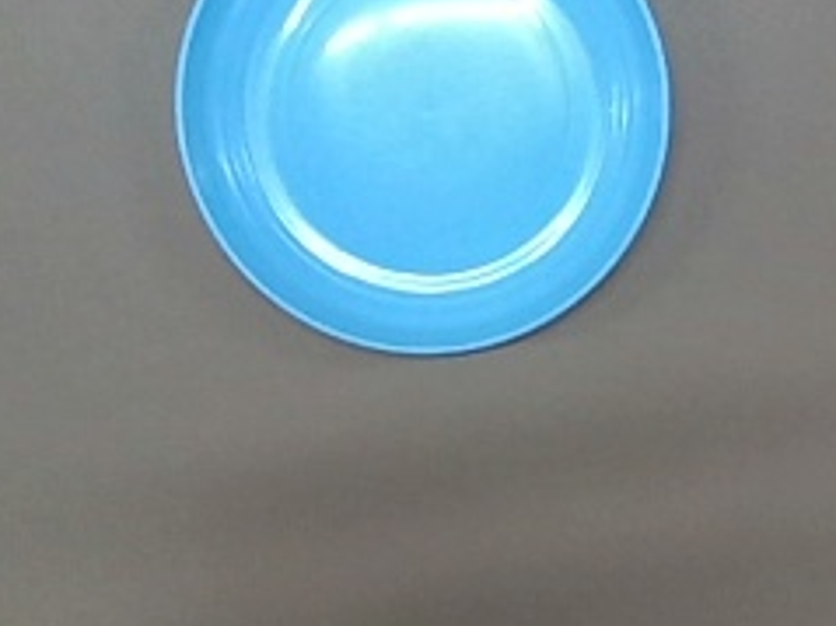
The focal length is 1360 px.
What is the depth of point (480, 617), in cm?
59.9
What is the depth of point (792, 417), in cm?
59.1
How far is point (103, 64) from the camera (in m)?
0.562
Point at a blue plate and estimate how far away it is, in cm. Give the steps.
Pixel: (421, 64)
Edge pixels: (176, 104), (666, 104)
Apparent span = 666 - 176 = 490 px
Actual span: about 19.7 cm
Distance = focal length * actual span / apparent span = 1360 * 19.7 / 490 = 54.7 cm
